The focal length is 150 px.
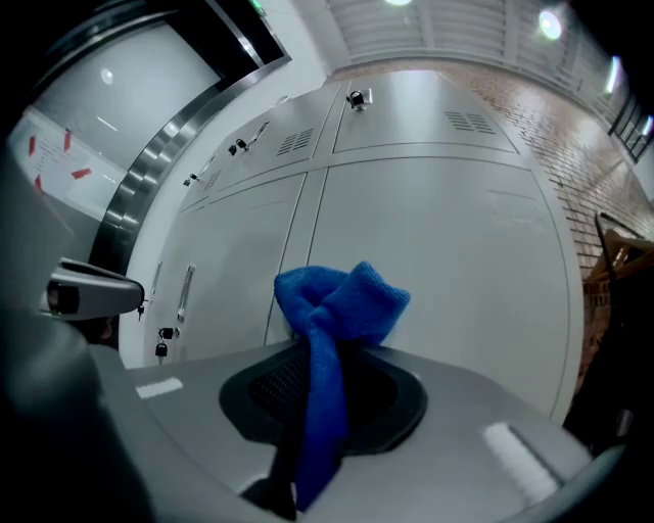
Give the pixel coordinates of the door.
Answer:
[440, 245]

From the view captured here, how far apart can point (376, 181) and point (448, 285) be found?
4.77 inches

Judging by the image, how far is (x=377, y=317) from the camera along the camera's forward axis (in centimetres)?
8.3

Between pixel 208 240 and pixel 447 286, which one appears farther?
pixel 208 240

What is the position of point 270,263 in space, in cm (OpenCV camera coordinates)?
(-6.3, 0.2, 16.5)

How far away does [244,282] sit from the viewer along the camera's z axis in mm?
171

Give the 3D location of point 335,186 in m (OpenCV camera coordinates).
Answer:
(0.009, -0.086, 0.166)

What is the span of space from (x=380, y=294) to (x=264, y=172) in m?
0.278

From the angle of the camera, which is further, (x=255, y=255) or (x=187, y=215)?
(x=187, y=215)

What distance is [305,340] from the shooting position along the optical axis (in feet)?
0.316

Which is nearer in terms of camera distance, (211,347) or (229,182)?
(211,347)

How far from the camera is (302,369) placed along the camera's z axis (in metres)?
0.085

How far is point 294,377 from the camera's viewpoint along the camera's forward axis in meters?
0.077

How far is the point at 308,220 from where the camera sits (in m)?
0.165

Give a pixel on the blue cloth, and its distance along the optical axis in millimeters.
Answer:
(337, 307), 92 millimeters

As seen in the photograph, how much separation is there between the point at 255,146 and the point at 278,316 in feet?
1.305

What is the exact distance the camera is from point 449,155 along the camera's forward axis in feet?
0.417

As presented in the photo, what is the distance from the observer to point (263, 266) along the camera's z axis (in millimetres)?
168

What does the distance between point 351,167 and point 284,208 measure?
0.097m
